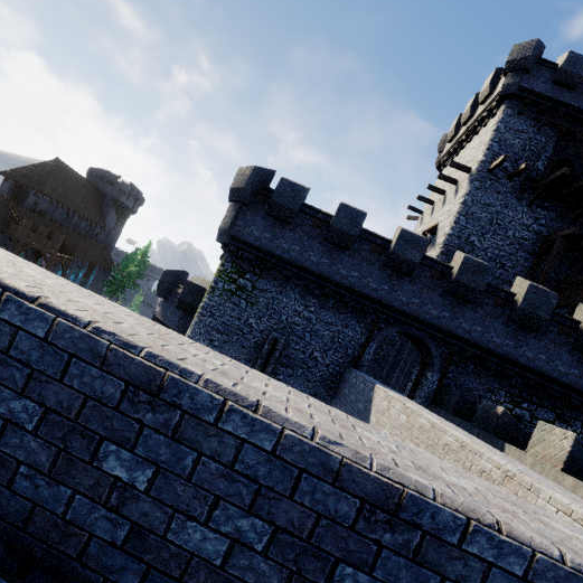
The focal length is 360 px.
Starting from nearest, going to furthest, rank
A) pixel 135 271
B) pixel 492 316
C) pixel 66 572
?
pixel 66 572 < pixel 492 316 < pixel 135 271

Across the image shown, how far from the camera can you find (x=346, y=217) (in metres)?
16.8

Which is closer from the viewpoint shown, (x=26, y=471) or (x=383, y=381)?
(x=26, y=471)

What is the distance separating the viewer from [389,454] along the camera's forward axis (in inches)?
71.2

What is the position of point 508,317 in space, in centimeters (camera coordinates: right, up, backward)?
(967, -119, -1674)

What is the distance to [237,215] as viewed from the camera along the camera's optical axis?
56.5 ft

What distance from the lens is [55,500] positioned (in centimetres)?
148

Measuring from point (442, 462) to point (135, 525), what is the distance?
1.84m

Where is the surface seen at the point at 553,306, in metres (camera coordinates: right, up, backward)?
(11.32, -0.67, -16.40)

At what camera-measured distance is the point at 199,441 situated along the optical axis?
1.52 m

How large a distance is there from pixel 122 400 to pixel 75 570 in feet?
2.49

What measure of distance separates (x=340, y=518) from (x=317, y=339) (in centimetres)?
1575

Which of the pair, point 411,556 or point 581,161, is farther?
point 581,161

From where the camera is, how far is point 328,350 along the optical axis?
1708 cm

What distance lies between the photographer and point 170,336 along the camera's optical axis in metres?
2.23

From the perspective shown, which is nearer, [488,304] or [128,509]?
[128,509]

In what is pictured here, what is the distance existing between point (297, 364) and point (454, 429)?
1094cm

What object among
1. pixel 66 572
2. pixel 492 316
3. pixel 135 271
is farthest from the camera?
pixel 135 271

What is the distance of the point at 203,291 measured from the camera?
67.8ft

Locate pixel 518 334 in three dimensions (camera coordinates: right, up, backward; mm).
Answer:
(10128, -1947, -16759)

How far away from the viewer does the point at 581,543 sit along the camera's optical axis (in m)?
1.87

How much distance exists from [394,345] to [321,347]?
19.9 meters

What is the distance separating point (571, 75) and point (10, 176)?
5677 cm
